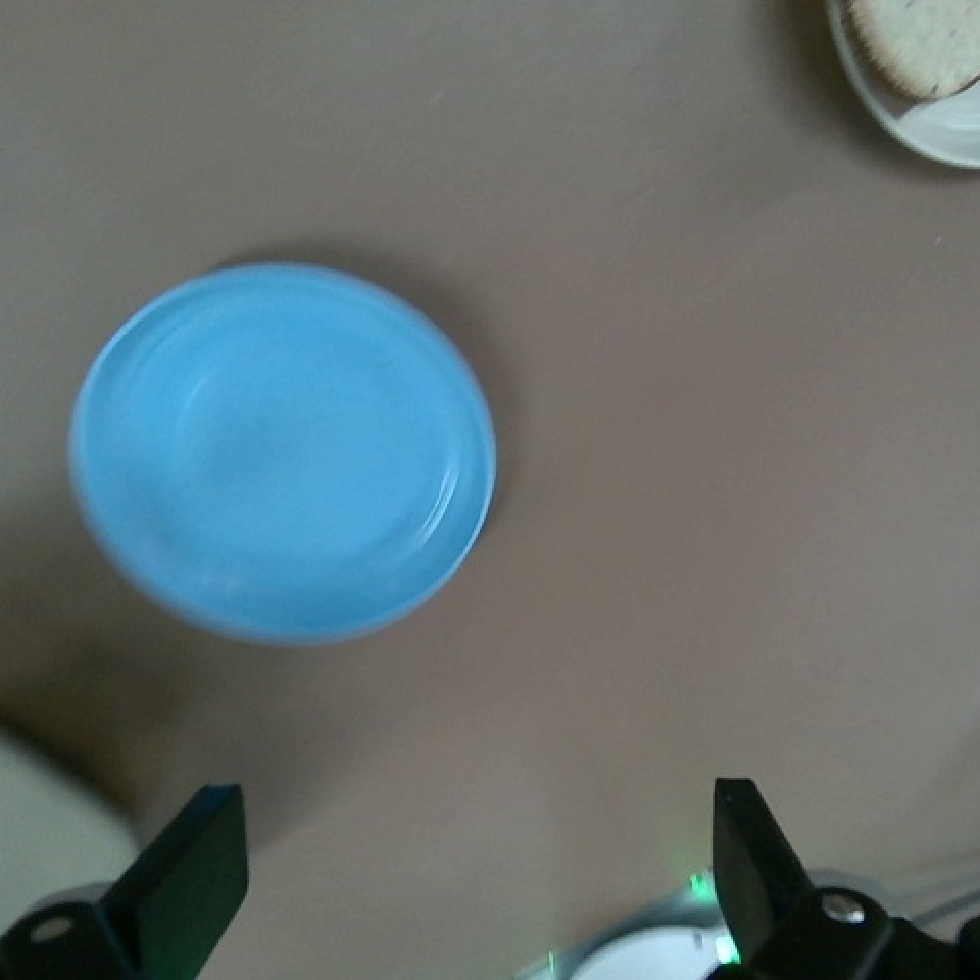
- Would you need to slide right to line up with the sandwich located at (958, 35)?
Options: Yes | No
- Yes
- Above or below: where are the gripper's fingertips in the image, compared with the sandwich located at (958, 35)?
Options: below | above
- below
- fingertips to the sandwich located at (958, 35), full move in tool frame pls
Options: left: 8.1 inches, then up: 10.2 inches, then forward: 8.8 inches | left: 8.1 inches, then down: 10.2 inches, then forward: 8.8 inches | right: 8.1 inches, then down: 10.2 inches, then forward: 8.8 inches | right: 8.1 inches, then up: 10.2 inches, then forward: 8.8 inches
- right: 8.1 inches, then up: 10.2 inches, then forward: 8.8 inches
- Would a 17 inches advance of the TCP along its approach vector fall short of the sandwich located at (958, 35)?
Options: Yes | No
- No
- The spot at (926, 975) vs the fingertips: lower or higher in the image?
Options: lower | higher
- lower
